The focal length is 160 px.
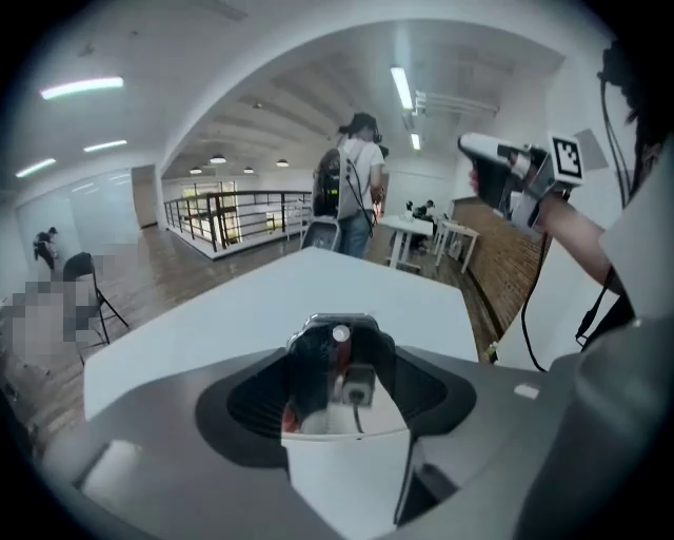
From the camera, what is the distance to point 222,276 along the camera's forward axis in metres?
1.795

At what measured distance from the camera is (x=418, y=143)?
11.774 ft

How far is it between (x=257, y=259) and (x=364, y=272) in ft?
7.125

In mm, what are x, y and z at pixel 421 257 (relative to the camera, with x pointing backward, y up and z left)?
(-2952, 246, -1722)

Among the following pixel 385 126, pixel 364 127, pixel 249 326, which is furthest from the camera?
pixel 385 126

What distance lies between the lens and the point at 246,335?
11.33 inches

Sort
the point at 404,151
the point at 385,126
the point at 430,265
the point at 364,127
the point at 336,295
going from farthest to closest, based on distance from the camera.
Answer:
the point at 404,151, the point at 385,126, the point at 430,265, the point at 364,127, the point at 336,295

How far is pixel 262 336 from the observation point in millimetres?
292

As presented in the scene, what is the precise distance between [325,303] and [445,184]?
6.132 meters

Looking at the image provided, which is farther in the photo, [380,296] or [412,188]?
[412,188]

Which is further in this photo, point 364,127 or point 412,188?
point 412,188

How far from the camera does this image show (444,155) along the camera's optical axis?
3930 millimetres

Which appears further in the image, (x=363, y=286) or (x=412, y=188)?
(x=412, y=188)

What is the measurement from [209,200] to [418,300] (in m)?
2.703

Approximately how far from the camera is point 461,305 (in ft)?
1.392

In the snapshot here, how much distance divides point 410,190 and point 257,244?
5.219 metres

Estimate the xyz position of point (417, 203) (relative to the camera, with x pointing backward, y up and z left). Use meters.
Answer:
(-5.014, 2.374, -2.888)

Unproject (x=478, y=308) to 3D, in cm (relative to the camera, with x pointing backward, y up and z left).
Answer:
(-153.2, -47.1, -174.8)

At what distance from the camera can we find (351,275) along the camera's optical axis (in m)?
0.546

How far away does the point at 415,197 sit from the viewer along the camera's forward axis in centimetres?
499.3

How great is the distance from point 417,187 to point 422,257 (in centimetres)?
343.7

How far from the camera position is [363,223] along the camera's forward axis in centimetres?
119.1

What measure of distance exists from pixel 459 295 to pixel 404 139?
21.002 ft
